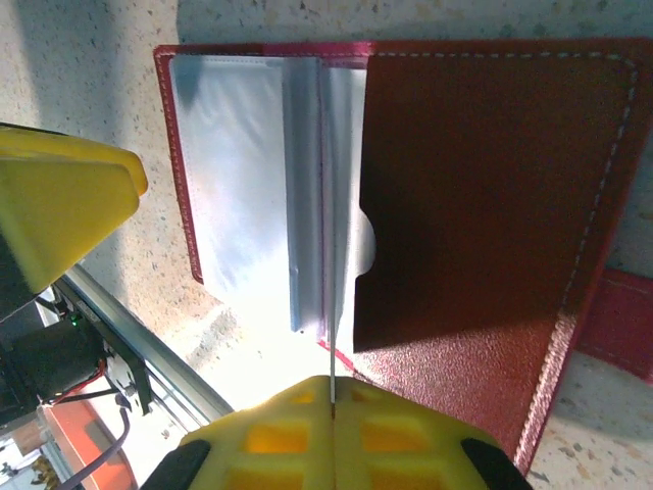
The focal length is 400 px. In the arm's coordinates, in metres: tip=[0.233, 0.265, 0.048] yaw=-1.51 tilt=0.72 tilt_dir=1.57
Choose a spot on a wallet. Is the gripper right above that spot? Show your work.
Wallet: at (439, 198)
Going straight down, the gripper lands at: (406, 334)
Gap right in the picture ≈ 0.006 m
Gap up in the picture ≈ 0.042 m
Picture right, in the arm's axes = (cos(yaw), sin(yaw)) = (cos(-1.51), sin(-1.51)) = (0.061, -0.998)
Picture up, in the arm's axes = (-sin(yaw), cos(yaw)) = (0.998, 0.061)
Move = gap right × picture right + gap up × picture up = 0.006 × (0.061, -0.998) + 0.042 × (0.998, 0.061) = (0.042, -0.003) m
New position = tip + move = (0.233, 0.265) + (0.042, -0.003) = (0.275, 0.262) m
Length of the move = √(0.042² + (-0.003)²) = 0.042 m
Lined up (within 0.02 m)? 0.042 ≥ 0.02, so no
